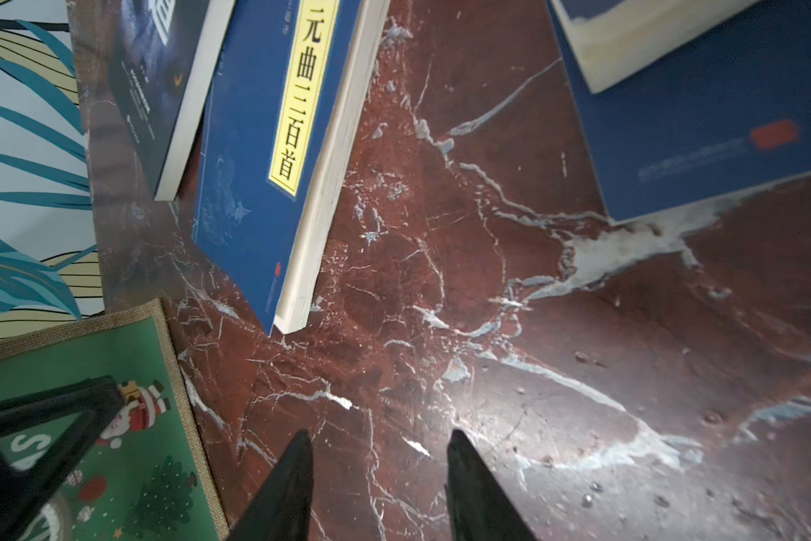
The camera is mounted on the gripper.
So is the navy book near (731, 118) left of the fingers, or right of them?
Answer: right
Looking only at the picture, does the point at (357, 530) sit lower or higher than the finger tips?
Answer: lower
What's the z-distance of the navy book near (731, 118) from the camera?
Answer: approx. 87 mm
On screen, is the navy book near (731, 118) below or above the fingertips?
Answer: above
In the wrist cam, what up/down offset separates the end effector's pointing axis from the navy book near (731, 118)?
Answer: up 80 mm
